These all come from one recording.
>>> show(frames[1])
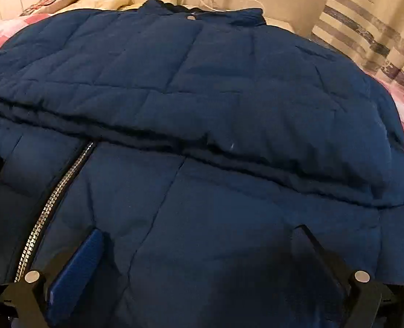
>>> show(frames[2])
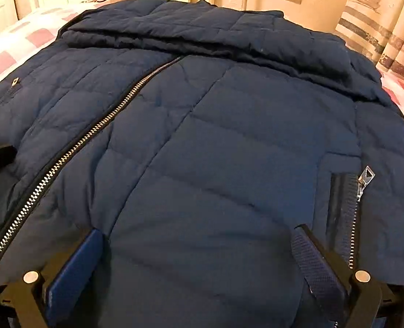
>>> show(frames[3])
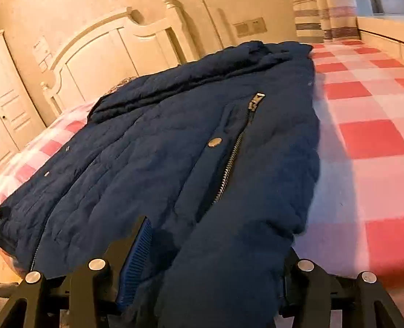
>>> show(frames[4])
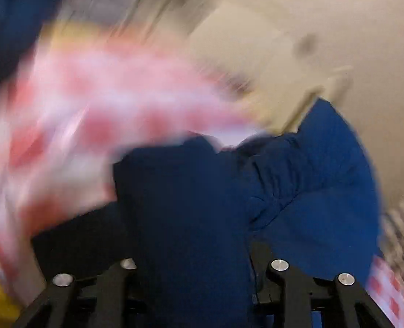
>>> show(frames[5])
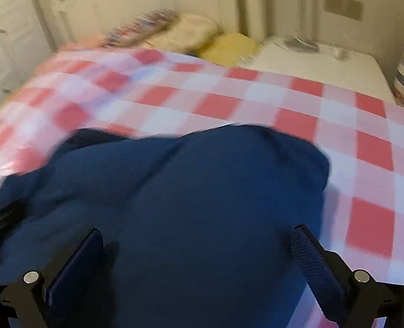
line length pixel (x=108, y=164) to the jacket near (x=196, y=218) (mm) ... 71
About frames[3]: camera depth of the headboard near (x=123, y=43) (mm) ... 1275
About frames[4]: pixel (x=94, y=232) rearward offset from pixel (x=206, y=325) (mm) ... 115
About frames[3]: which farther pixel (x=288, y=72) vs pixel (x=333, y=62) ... pixel (x=333, y=62)
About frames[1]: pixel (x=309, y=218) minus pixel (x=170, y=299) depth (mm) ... 25
